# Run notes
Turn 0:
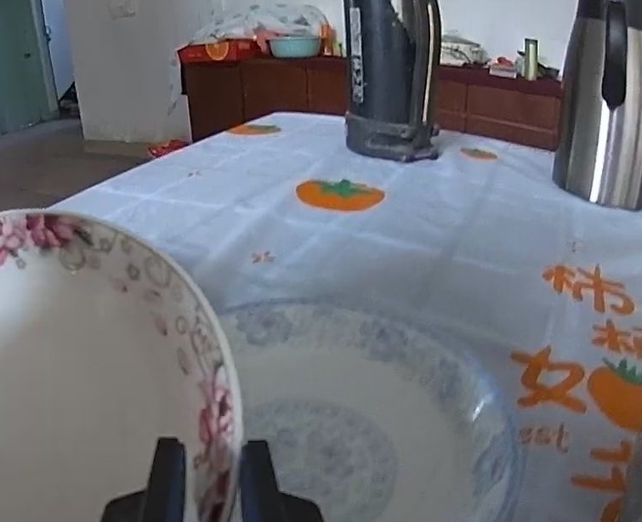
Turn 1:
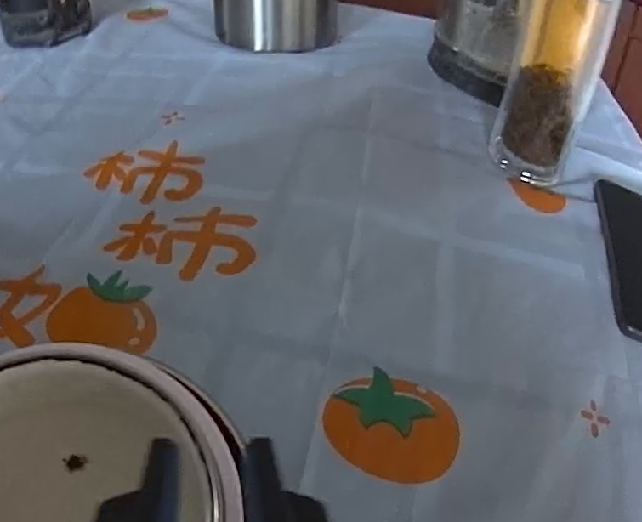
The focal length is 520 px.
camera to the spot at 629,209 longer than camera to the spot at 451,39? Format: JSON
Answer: {"value": false}
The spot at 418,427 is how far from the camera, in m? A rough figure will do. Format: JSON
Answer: {"value_m": 0.23}
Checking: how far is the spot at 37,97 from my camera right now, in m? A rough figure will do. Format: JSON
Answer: {"value_m": 0.42}
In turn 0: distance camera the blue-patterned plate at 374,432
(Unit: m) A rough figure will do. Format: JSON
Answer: {"value_m": 0.23}
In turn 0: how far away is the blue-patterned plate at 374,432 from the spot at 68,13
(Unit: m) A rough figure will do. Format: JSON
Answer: {"value_m": 4.36}
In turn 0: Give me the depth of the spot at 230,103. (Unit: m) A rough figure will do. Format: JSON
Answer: {"value_m": 2.70}
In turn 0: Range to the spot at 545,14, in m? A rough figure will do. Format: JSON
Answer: {"value_m": 2.16}
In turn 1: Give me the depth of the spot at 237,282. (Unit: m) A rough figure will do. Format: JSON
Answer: {"value_m": 0.27}
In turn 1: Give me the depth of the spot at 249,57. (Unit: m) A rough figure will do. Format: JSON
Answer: {"value_m": 0.49}
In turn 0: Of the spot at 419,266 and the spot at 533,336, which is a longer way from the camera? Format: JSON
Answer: {"value": "spot at 419,266"}
